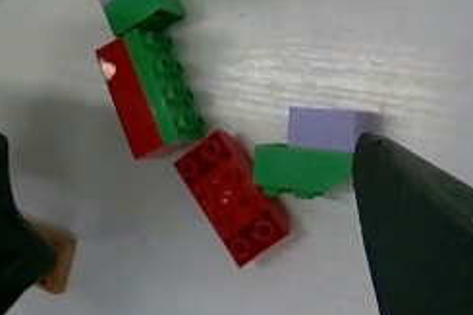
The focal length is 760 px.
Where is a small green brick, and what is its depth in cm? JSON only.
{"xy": [298, 171], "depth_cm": 35.1}
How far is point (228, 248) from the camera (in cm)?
37.7
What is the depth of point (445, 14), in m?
0.36
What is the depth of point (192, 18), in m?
0.42
